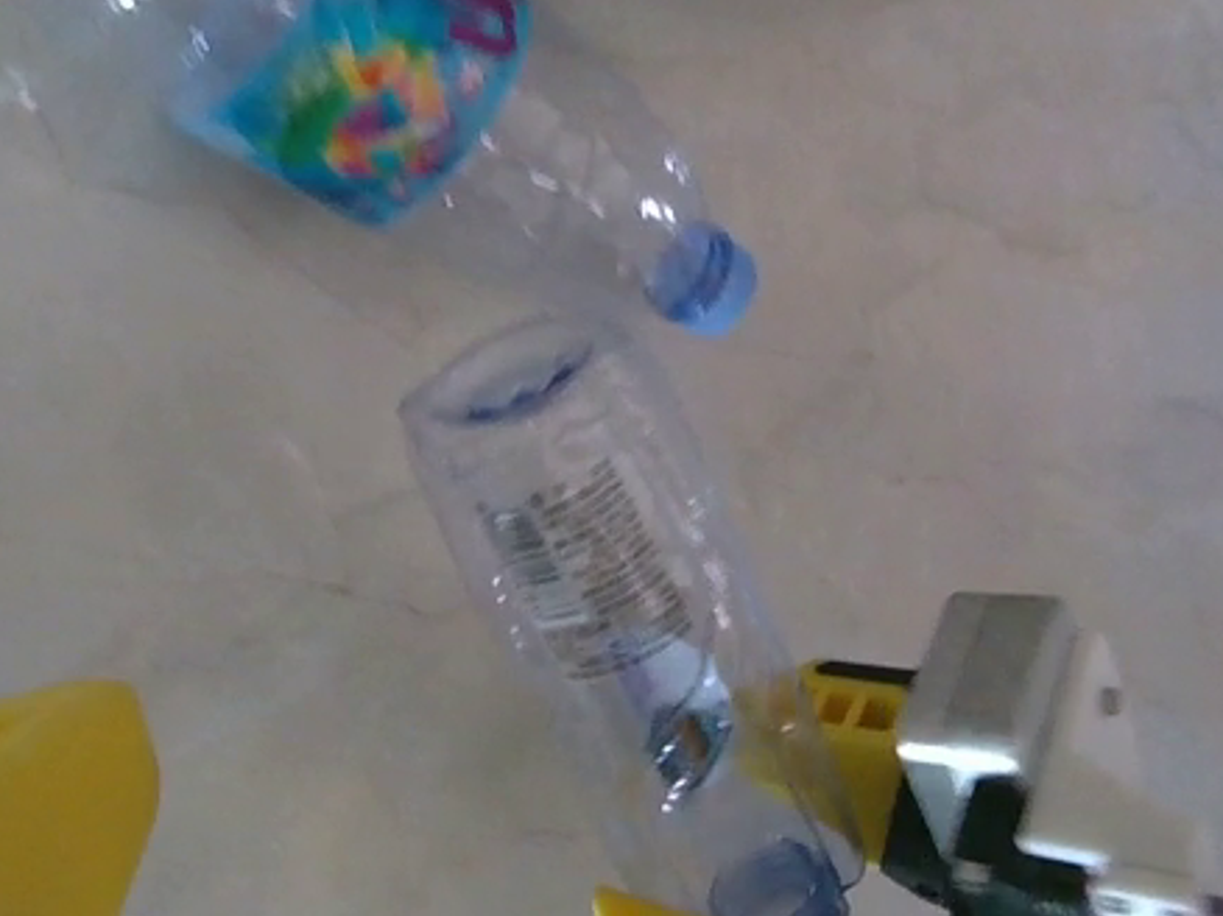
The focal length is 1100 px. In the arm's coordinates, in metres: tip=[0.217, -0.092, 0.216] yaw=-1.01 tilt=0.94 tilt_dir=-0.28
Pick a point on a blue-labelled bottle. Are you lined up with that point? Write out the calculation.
Blue-labelled bottle: at (344, 65)
Going straight down, the gripper lands at: (27, 566)
Error right in the picture ~ 0.034 m
Error up in the picture ~ 0.101 m
Picture right, in the arm's axes = (cos(yaw), sin(yaw)) = (cos(-1.01), sin(-1.01)) = (0.532, -0.847)
Picture up, in the arm's axes = (-sin(yaw), cos(yaw)) = (0.847, 0.532)
Move = error right * picture right + error up * picture up = 0.034 * (0.532, -0.847) + 0.101 * (0.847, 0.532) = (0.104, 0.025) m
New position = tip + move = (0.217, -0.092) + (0.104, 0.025) = (0.321, -0.067) m
Length of the move = sqrt(0.104**2 + 0.025**2) = 0.107 m
Lined up (within 0.02 m)? 0.107 >= 0.02, so no
